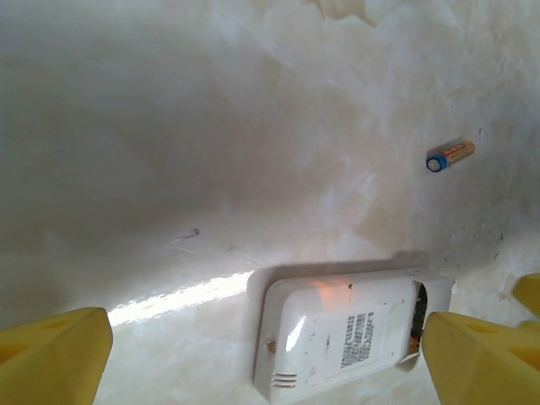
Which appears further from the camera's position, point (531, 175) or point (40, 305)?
point (531, 175)

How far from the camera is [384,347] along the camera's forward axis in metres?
0.17

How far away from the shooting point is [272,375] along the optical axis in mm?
137

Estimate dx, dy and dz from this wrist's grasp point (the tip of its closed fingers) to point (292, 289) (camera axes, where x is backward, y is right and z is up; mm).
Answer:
(-46, 11, -1)

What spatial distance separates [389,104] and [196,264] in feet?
0.43

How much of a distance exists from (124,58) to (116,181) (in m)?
0.04

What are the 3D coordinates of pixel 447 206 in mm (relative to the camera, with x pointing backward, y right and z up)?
(-226, 126, -1)

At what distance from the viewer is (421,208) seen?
0.683 feet

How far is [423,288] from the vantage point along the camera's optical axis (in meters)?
0.19

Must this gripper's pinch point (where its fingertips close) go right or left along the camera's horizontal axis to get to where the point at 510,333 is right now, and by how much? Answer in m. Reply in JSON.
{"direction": "right", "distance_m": 0.056}

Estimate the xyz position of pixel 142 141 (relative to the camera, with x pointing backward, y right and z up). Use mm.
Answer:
(-109, -40, 21)

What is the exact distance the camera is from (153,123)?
0.362ft

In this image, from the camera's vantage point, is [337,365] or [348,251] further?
[348,251]

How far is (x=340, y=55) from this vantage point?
15.3 centimetres

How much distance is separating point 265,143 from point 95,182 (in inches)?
2.57

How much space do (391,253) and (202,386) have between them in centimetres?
12.7

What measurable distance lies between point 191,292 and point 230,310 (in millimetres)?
21

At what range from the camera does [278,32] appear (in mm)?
133

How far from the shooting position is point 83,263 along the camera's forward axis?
104 millimetres

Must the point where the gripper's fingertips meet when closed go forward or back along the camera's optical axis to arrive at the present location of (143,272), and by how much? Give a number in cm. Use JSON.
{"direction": "forward", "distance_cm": 2.1}

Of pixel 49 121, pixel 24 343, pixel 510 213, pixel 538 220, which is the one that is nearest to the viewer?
pixel 24 343

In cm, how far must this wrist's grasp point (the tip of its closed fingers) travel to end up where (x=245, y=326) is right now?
5.3

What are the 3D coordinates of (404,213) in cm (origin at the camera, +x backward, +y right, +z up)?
(-19.8, 8.4, -0.5)

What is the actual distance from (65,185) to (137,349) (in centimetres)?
6.2

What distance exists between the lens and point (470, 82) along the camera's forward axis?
0.728 ft

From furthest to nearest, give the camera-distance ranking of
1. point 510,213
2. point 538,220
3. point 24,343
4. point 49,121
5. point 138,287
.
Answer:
point 538,220 → point 510,213 → point 138,287 → point 49,121 → point 24,343

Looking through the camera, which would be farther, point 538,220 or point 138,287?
point 538,220
